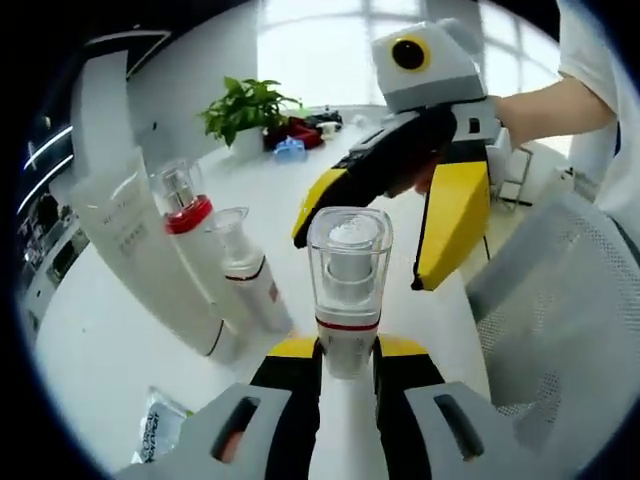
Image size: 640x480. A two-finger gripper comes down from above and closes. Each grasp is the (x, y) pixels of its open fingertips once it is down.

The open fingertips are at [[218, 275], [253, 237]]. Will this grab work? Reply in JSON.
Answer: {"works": true}

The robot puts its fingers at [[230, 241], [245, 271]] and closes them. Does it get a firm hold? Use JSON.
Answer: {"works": false, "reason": "blocked"}

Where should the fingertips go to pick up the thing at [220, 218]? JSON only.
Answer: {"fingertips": [[215, 283], [264, 233]]}

